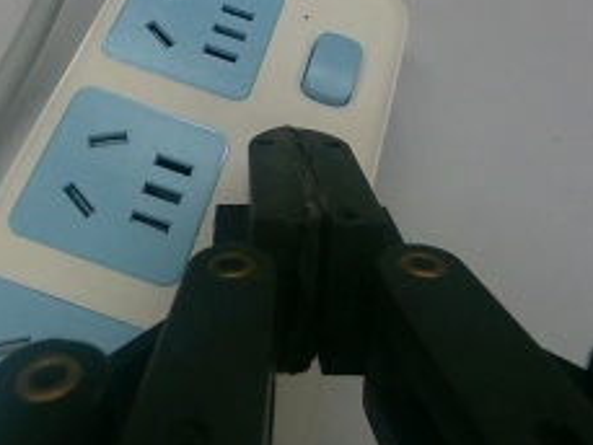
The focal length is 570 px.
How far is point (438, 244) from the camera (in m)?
0.145
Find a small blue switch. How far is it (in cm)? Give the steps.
Location: (332, 73)
Endpoints: (308, 61), (354, 77)
Span in pixels = sqrt((354 - 308)^2 + (77 - 61)^2) = 49 px
Physical span ≈ 1.1 cm
Depth = focal length * physical span / span in pixels = 570 * 1.1 / 49 = 12.8 cm
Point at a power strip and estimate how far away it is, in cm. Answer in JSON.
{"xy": [244, 42], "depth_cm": 12.9}
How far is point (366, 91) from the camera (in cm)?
12.8
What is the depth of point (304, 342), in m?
0.078
